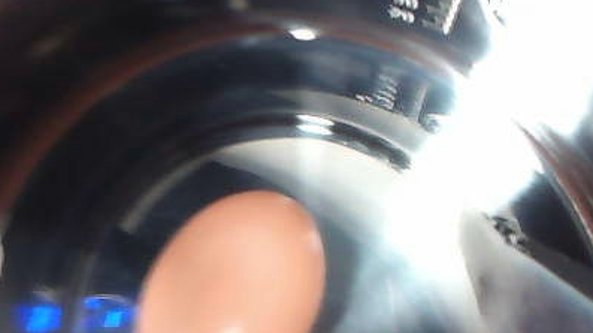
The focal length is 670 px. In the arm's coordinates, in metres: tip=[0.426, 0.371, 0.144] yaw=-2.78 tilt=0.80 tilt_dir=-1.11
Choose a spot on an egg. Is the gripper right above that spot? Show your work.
Egg: at (232, 299)
Where the gripper would land: (245, 258)
Gap right in the image ≈ -0.003 m
Gap up in the image ≈ -0.010 m
Image right, in the arm's axes = (cos(yaw), sin(yaw)) = (cos(-2.78), sin(-2.78)) = (-0.935, -0.354)
Image up, in the arm's axes = (-sin(yaw), cos(yaw)) = (0.354, -0.935)
Move = gap right · image right + gap up · image up = -0.003 · (-0.935, -0.354) + (-0.010) · (0.354, -0.935) = (-0.001, 0.010) m
New position = tip + move = (0.426, 0.371) + (-0.001, 0.010) = (0.425, 0.381) m
Length of the move = √((-0.001)² + 0.010²) = 0.010 m
Lined up (within 0.02 m)? 0.010 < 0.02, so yes
